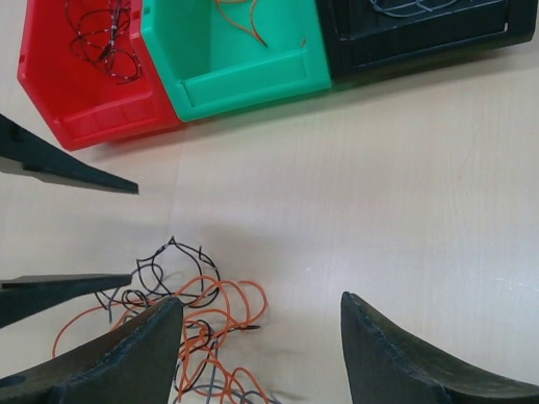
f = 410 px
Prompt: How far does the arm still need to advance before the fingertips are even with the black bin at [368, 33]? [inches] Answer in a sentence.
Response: Counting only the direction the gripper points, the black bin at [368, 33] is ahead of the jaw tips by 7 inches.

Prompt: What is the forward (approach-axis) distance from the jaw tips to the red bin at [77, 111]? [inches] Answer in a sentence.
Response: In the pointing direction, the distance still to close between the jaws and the red bin at [77, 111] is 10 inches.

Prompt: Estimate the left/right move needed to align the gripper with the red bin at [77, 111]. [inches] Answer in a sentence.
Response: To be in line with the red bin at [77, 111], the fingertips should slide 7 inches left.

